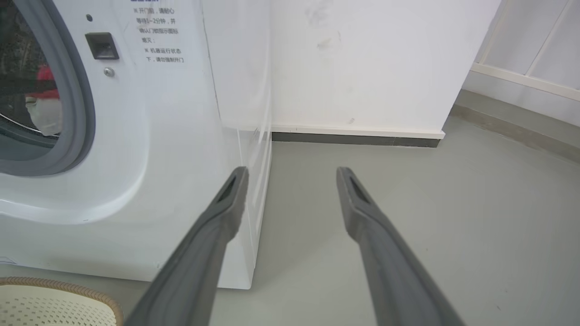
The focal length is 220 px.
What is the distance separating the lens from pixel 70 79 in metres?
0.20

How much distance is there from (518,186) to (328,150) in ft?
2.19

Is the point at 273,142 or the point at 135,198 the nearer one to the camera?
the point at 135,198

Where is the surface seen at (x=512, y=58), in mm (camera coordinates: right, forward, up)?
(1089, 1025, 498)

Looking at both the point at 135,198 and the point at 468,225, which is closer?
the point at 135,198

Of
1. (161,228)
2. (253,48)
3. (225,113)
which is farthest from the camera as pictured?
(253,48)

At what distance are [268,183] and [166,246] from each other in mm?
412

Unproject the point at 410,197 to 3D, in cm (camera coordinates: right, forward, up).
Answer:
(38.3, 69.7, -11.6)

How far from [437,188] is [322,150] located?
41.6 centimetres

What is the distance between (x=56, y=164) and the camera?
274 mm

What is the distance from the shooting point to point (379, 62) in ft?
2.39

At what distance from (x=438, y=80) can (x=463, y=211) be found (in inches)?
17.29

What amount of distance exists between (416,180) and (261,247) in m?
0.56

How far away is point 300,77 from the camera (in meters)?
0.78

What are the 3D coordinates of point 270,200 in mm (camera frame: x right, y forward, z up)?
(-55, 684, -122)

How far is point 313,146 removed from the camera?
90.5 cm

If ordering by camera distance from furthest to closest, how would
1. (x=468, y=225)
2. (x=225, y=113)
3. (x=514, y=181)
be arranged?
1. (x=514, y=181)
2. (x=468, y=225)
3. (x=225, y=113)

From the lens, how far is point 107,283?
465mm

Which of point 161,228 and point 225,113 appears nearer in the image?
point 225,113

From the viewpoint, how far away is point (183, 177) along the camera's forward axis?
254 mm

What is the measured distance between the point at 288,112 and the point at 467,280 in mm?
721

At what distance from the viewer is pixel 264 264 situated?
20.67 inches

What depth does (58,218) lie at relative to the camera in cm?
33.1
